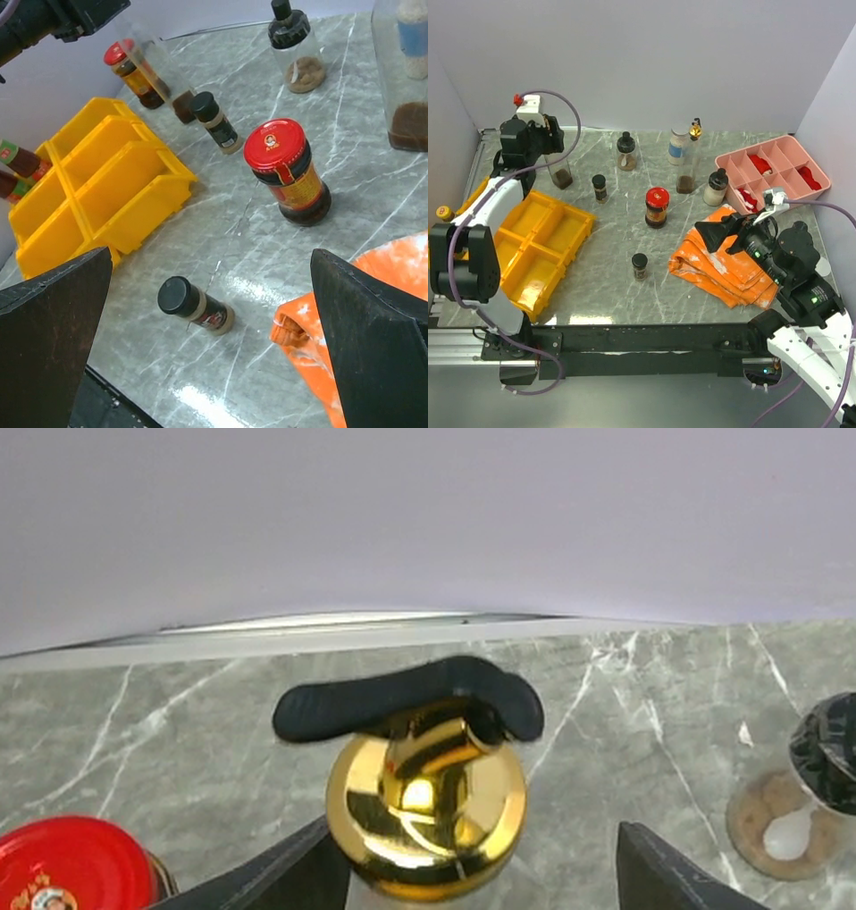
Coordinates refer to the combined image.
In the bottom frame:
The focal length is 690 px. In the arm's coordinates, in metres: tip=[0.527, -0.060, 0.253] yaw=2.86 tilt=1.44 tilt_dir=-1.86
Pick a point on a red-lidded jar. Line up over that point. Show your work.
Red-lidded jar: pixel (41, 876)
Spot straight below the gripper: (483, 834)
Offset right in the image ≈ -0.146 m
Offset up in the image ≈ 0.019 m, ignoring height (the point only appears below the landing spot because of the viewpoint)
Image right, in the arm's axes = (cos(yaw), sin(yaw)) = (cos(2.86), sin(2.86)) = (-0.961, 0.278)
Image up, in the arm's axes = (-sin(yaw), cos(yaw)) = (-0.278, -0.961)
Move = offset right · image right + offset up · image up = -0.146 · (-0.961, 0.278) + 0.019 · (-0.278, -0.961) = (0.135, -0.059) m
Target = tip + move = (0.527, -0.060) + (0.135, -0.059) = (0.662, -0.119) m
Distance to move = √(0.135² + (-0.059)²) = 0.147 m
Lined up already (within 0.02 m)? 0.147 ≥ 0.02, so no
